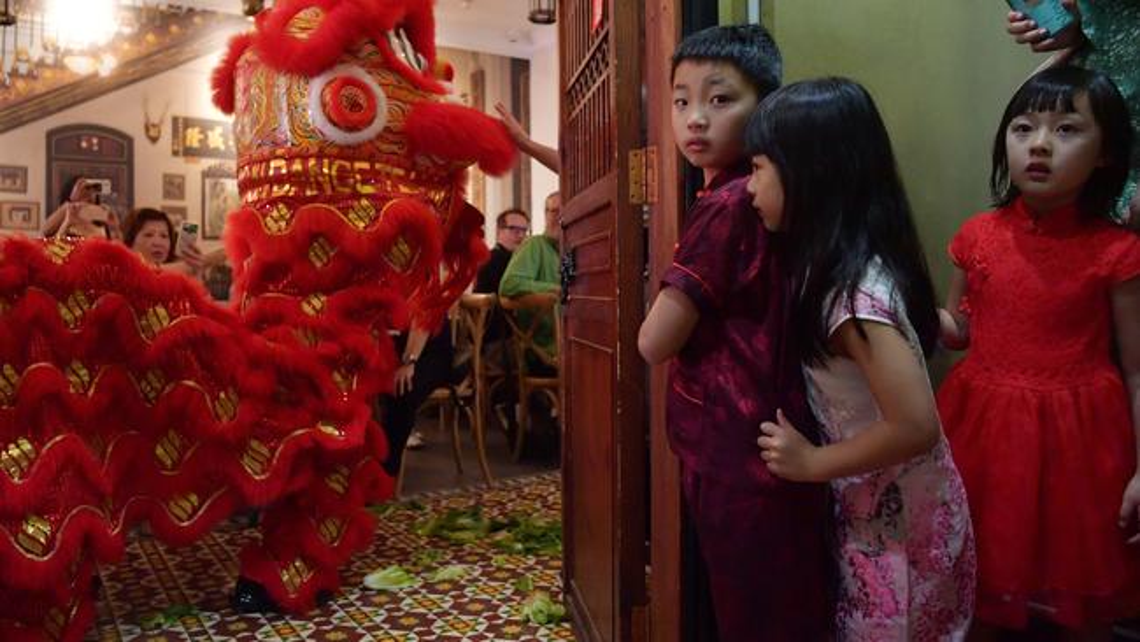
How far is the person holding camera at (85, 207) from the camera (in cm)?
310.8
